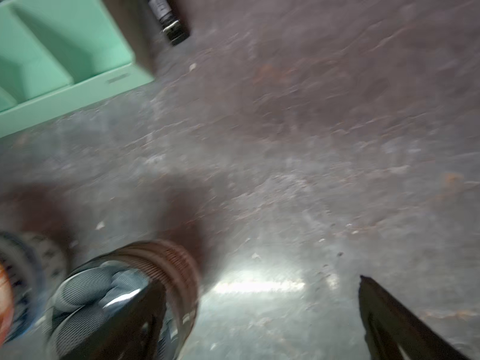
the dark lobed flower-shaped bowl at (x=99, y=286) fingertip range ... 19cm
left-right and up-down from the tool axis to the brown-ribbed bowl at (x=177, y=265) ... left by 8cm / down by 7cm
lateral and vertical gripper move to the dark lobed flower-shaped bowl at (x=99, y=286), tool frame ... left by 16cm / down by 9cm
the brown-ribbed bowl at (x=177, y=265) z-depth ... 20cm
